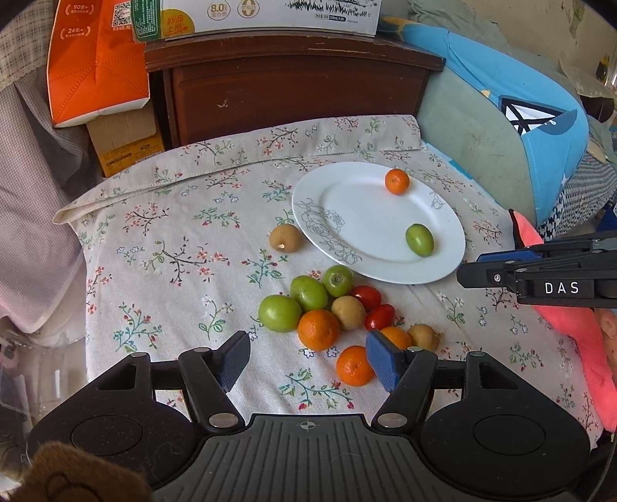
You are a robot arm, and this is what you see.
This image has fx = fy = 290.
What's the camera depth reading for the surface at 414,292? Answer in mm. Answer in JSON. Answer: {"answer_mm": 262}
Quick one: depth of the surface at 230,196? Answer in mm. Answer in JSON. Answer: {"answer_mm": 325}
Need the farther of the surface at 406,238 and the surface at 185,160 from the camera. Answer in JSON. Answer: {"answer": "surface at 185,160"}
How far is it from the surface at 185,160 over to the surface at 230,196? Answer in mm. Answer in JSON. Answer: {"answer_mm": 88}
Depth estimate for the surface at 109,453, please. Answer in mm. Answer in JSON. Answer: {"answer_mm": 39}
I want the one farther from the camera, the surface at 234,459 or the surface at 100,212. Answer in JSON. Answer: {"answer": "surface at 100,212"}
